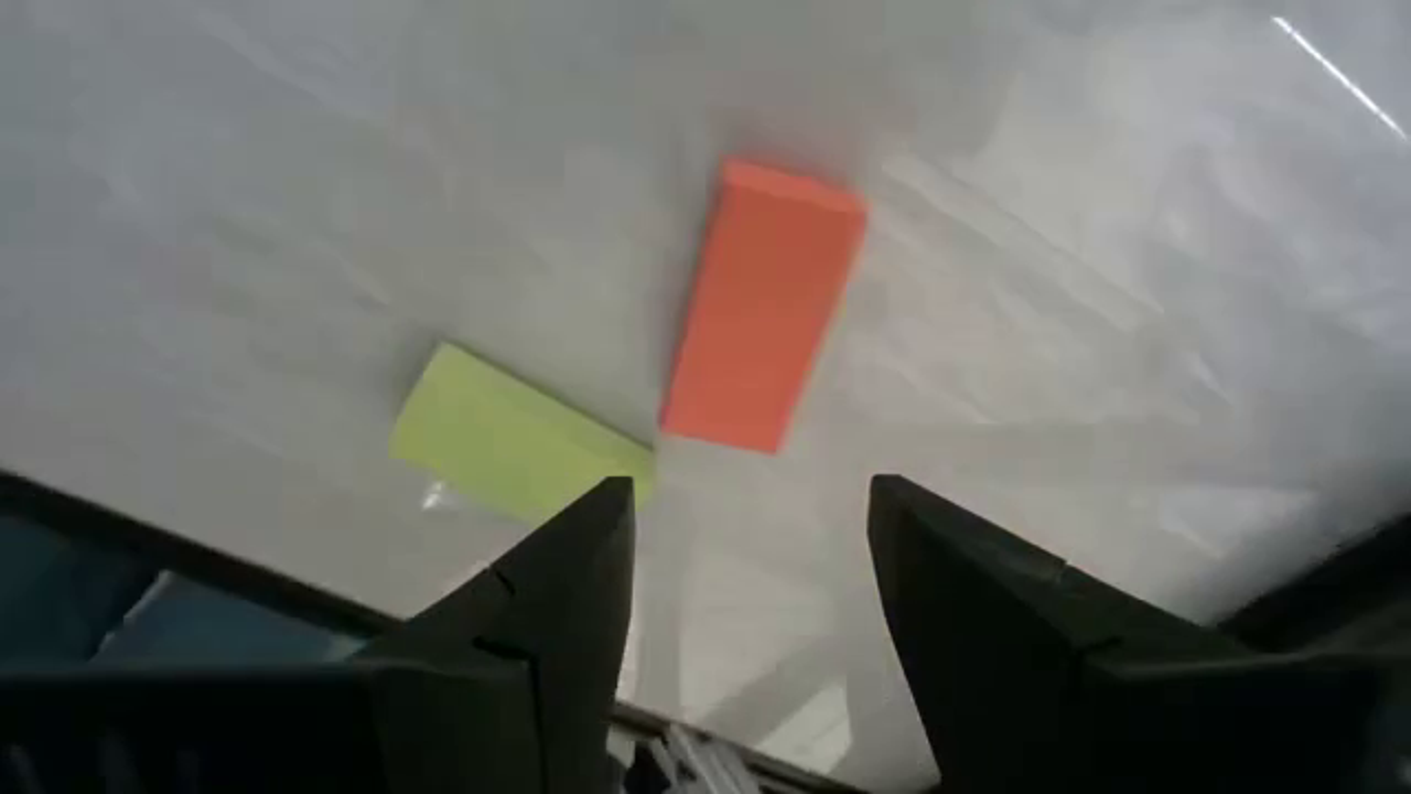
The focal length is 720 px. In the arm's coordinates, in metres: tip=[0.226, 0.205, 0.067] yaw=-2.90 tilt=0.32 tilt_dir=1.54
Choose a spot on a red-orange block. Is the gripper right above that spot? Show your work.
Red-orange block: at (761, 305)
Where the gripper would land: (774, 317)
Offset right in the image ≈ -0.002 m
Offset up in the image ≈ 0.003 m
Image right, in the arm's axes = (cos(yaw), sin(yaw)) = (cos(-2.90), sin(-2.90)) = (-0.971, -0.239)
Image up, in the arm's axes = (-sin(yaw), cos(yaw)) = (0.239, -0.971)
Move = offset right · image right + offset up · image up = -0.002 · (-0.971, -0.239) + 0.003 · (0.239, -0.971) = (0.003, -0.002) m
New position = tip + move = (0.226, 0.205) + (0.003, -0.002) = (0.229, 0.203) m
Length of the move = √(0.003² + (-0.002)²) = 0.004 m
Lined up (within 0.02 m)? 0.004 < 0.02, so yes
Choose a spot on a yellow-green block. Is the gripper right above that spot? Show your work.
Yellow-green block: at (512, 433)
Where the gripper would land: (774, 317)
Offset right in the image ≈ -0.061 m
Offset up in the image ≈ -0.034 m
Image right, in the arm's axes = (cos(yaw), sin(yaw)) = (cos(-2.90), sin(-2.90)) = (-0.971, -0.239)
Image up, in the arm's axes = (-sin(yaw), cos(yaw)) = (0.239, -0.971)
Move = offset right · image right + offset up · image up = -0.061 · (-0.971, -0.239) + (-0.034) · (0.239, -0.971) = (0.051, 0.048) m
New position = tip + move = (0.226, 0.205) + (0.051, 0.048) = (0.277, 0.253) m
Length of the move = √(0.051² + 0.048²) = 0.070 m
Lined up (within 0.02 m)? 0.070 ≥ 0.02, so no
